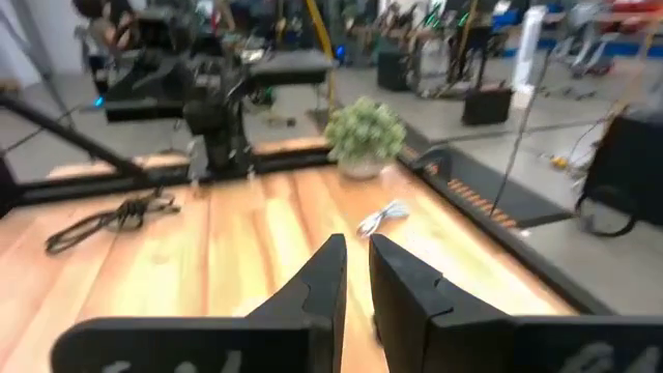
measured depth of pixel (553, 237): 186 centimetres
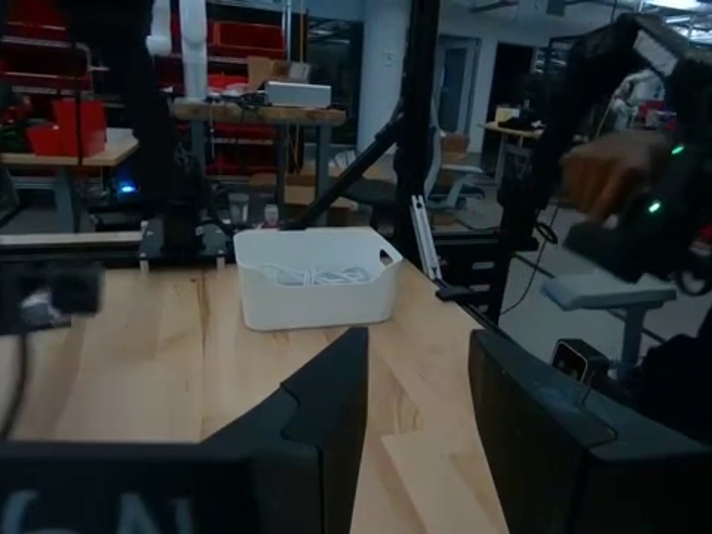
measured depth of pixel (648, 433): 6 centimetres
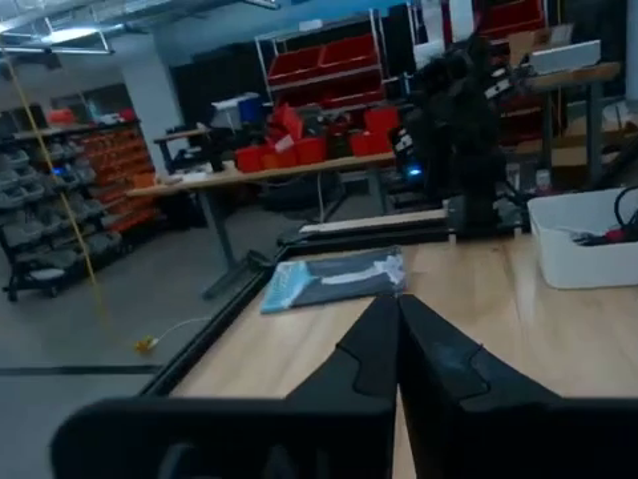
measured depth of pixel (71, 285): 400 centimetres
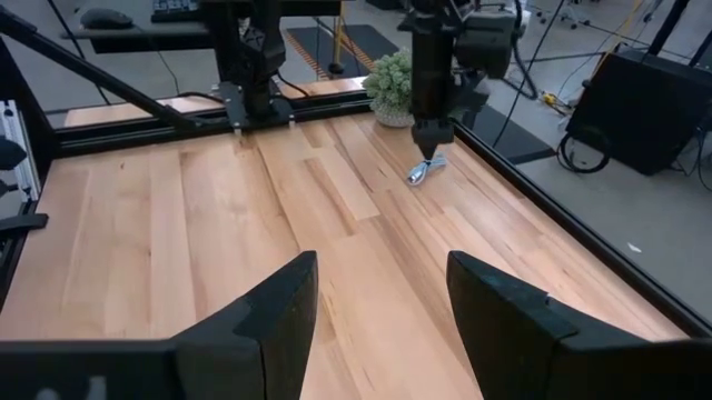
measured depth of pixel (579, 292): 46 centimetres
